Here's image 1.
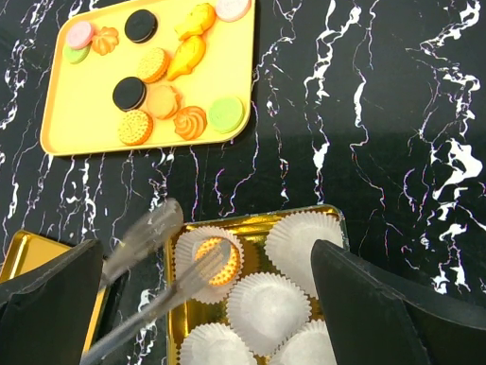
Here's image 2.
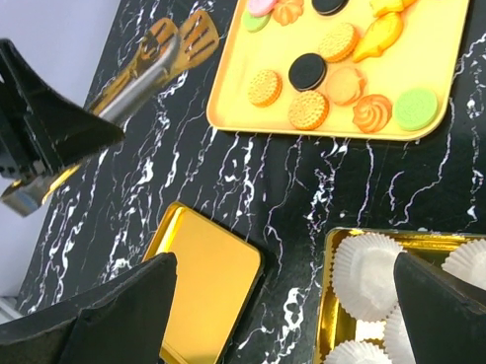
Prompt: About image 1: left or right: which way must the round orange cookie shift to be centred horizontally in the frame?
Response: right

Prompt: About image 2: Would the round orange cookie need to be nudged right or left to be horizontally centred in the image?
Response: left

